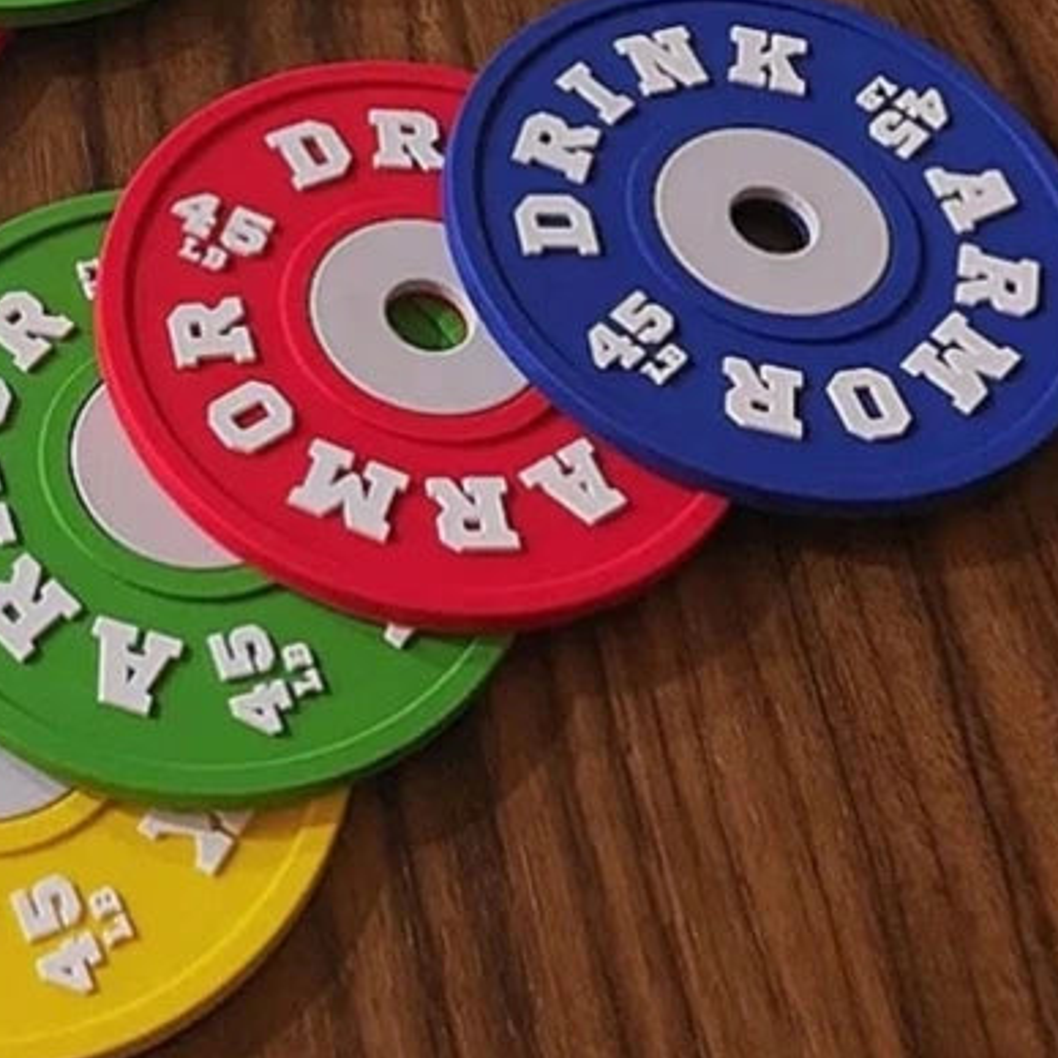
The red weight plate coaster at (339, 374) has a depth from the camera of 527 mm.
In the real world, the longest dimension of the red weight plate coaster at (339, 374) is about 90 mm.
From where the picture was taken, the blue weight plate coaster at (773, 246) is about 554 mm away.
